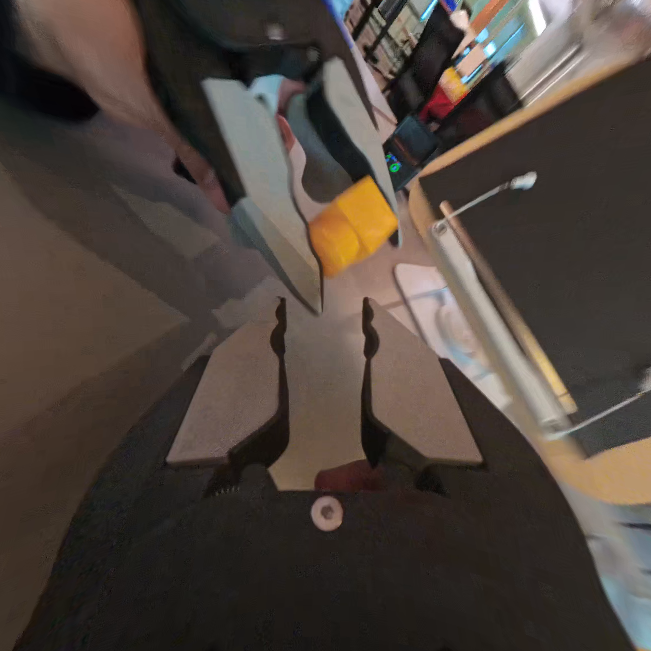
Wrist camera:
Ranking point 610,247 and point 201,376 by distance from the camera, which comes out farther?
point 610,247
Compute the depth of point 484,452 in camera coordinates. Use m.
0.064
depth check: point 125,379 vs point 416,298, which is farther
point 416,298
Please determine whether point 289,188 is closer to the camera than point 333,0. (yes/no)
yes
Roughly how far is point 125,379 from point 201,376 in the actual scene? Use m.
0.085
